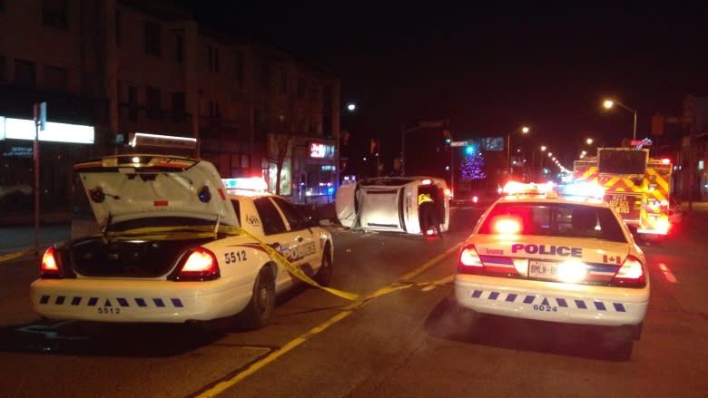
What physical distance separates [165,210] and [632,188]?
1358 cm

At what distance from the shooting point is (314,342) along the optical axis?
21.0 feet

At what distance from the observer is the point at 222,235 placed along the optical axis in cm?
647

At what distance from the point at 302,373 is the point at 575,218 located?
4.23 metres

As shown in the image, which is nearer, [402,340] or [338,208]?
[402,340]

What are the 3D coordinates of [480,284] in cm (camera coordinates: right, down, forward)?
(128, 87, 630)

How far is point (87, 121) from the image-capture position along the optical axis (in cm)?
2308

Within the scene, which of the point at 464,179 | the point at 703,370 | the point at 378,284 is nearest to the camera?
the point at 703,370

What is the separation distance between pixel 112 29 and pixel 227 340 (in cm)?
2065

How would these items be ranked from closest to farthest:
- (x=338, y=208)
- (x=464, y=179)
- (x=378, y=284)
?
1. (x=378, y=284)
2. (x=338, y=208)
3. (x=464, y=179)

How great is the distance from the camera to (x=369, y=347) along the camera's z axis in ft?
20.5

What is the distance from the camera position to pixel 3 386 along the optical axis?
198 inches

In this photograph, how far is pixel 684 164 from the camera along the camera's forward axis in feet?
186

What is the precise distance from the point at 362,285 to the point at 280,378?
15.2 ft

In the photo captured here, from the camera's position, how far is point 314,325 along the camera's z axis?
7102 millimetres

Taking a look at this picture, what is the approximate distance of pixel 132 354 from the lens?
5.95 meters

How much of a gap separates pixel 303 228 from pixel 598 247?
4.01 metres

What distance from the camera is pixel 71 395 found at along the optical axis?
4832 millimetres

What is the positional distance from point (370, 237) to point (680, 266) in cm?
800

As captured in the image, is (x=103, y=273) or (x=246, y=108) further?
(x=246, y=108)

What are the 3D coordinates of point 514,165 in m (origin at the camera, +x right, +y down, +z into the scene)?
(20.48, -4.29, 79.50)

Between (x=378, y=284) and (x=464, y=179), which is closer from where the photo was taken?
(x=378, y=284)

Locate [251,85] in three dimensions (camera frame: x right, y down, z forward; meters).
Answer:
(-5.68, -6.31, 34.59)
